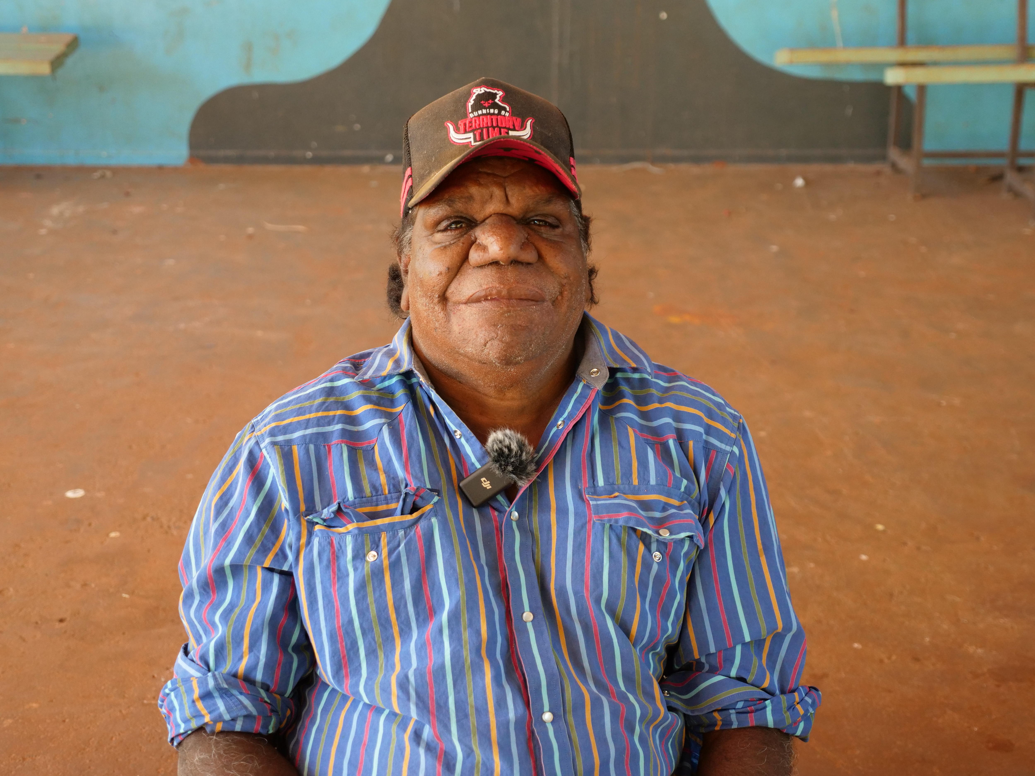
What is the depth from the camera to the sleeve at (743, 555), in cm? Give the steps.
Edges: (736, 444), (809, 733)
Real span across the line of sight ≈ 30.6 cm
Span in the image = √((809 − 736)² + (733 − 444)²) = 298 px
Focal length ≈ 1730 px
Distance = focal length × real span ÷ span in the image = 1730 × 30.6 ÷ 298 = 177.6 cm
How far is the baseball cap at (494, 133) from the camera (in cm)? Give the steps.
Edges: (403, 145), (573, 145)
Real span across the line of sight ≈ 16.0 cm
Span in the image = 573 − 403 = 170 px
Distance = focal length × real span ÷ span in the image = 1730 × 16.0 ÷ 170 = 162.8 cm
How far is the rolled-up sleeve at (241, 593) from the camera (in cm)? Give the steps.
Edges: (254, 434), (207, 731)
Real span across the line of sight ≈ 30.9 cm
Span in the image = √((254 − 207)² + (731 − 434)²) = 301 px
Distance = focal length × real span ÷ span in the image = 1730 × 30.9 ÷ 301 = 177.6 cm
